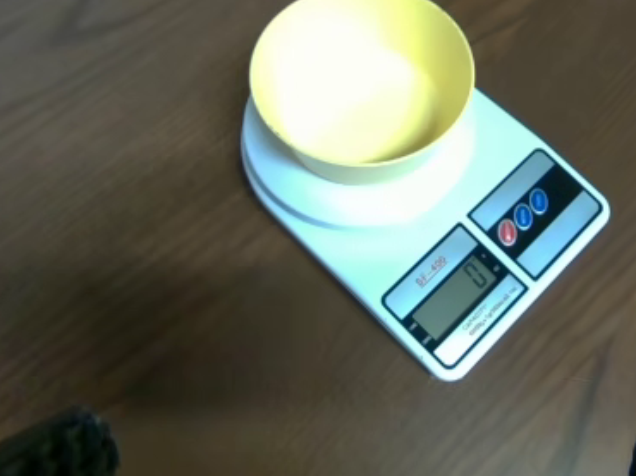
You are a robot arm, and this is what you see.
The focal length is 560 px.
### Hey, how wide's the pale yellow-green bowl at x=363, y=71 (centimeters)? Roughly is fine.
Approximately 11 cm

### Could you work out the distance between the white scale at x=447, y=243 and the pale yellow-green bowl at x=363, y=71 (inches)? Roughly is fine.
Approximately 4 in

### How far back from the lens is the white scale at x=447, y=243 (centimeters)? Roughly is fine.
Approximately 32 cm

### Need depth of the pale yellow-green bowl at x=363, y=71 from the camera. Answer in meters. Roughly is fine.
Approximately 0.33 m

